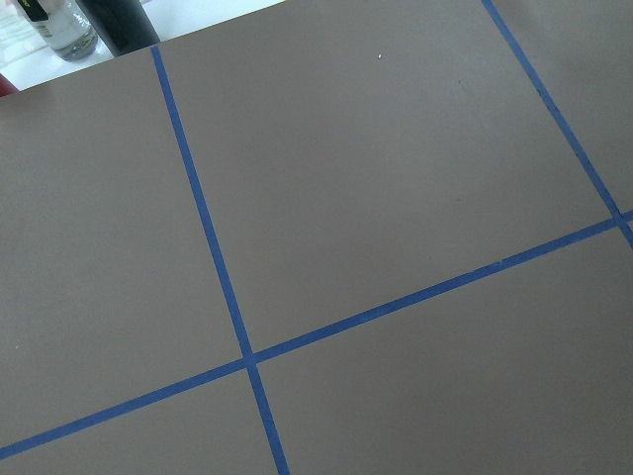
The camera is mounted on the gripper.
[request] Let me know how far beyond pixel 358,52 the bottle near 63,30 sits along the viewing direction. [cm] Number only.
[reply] 9.4
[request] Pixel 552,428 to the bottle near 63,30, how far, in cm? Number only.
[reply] 77.0
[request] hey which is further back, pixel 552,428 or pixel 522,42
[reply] pixel 522,42
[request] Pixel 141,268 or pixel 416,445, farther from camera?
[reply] pixel 141,268
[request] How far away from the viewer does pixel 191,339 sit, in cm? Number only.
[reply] 45.9
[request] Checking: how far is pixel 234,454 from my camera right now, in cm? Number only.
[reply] 42.5
